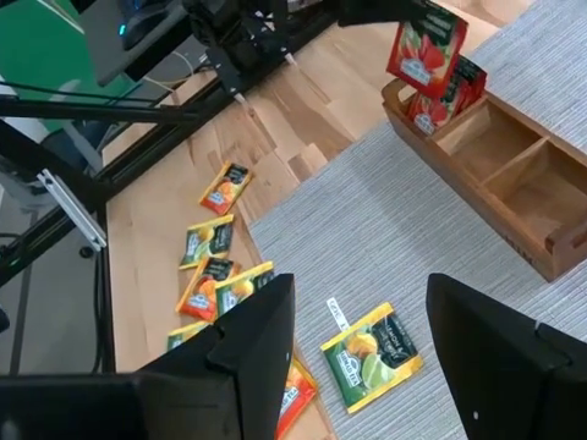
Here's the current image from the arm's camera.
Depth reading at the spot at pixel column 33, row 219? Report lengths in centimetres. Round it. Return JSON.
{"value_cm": 293}
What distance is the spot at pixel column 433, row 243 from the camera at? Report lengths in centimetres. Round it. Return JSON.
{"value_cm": 36}
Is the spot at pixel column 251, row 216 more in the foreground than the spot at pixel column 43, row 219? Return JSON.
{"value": true}
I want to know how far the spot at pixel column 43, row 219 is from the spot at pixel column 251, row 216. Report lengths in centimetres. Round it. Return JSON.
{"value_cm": 49}
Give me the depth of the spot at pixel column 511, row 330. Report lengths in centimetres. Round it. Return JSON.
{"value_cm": 7}
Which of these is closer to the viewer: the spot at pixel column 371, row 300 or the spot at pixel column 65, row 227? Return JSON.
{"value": "spot at pixel column 371, row 300"}
